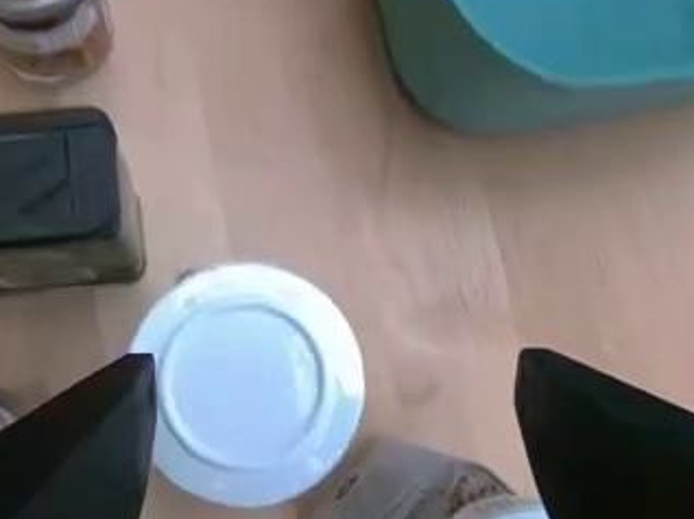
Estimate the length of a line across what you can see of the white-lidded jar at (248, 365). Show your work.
Physical span ~ 4.4 cm
Edge pixels: (228, 263), (277, 503)
Span in the image = sqrt((277 - 228)**2 + (503 - 263)**2) = 245 px
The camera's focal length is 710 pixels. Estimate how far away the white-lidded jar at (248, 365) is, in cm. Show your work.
Depth = focal length * physical span / span in the image = 710 * 4.4 / 245 = 12.8 cm
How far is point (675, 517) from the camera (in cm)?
6.9
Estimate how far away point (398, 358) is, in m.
0.237
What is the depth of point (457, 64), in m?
0.199
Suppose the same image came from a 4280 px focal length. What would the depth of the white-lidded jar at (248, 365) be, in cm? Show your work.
Depth = focal length * physical span / span in the image = 4280 * 4.4 / 245 = 76.9 cm
